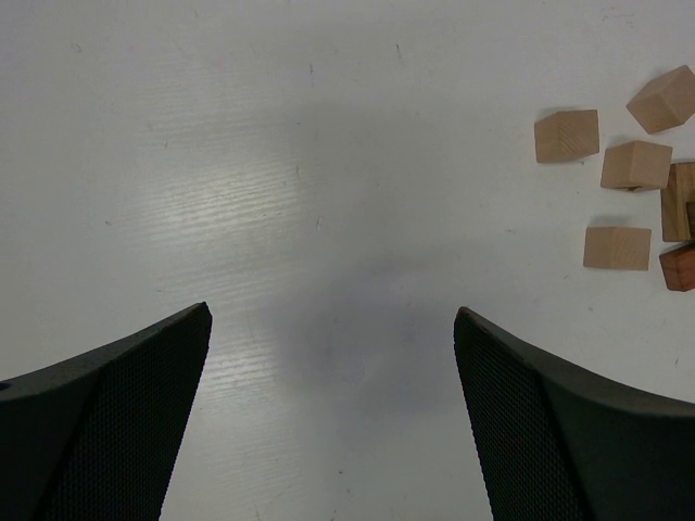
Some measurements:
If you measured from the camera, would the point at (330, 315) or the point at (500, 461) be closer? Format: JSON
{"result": "point at (500, 461)"}
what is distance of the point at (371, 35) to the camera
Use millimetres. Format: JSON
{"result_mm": 297}
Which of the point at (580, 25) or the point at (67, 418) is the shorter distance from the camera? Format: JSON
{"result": "point at (67, 418)"}
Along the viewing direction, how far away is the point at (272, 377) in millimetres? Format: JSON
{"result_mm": 301}
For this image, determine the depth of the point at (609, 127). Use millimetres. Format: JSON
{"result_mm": 322}
